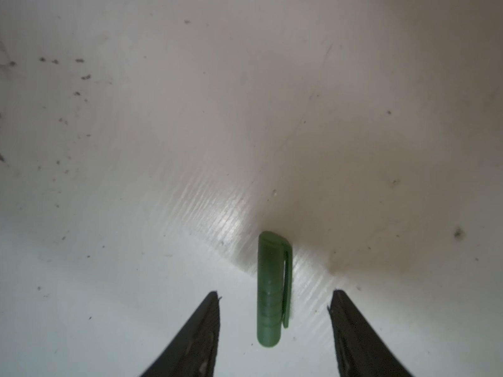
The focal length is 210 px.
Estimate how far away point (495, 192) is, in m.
0.091
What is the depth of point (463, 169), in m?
0.090
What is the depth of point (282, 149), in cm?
9.4
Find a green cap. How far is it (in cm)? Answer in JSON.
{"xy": [269, 286], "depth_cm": 10.4}
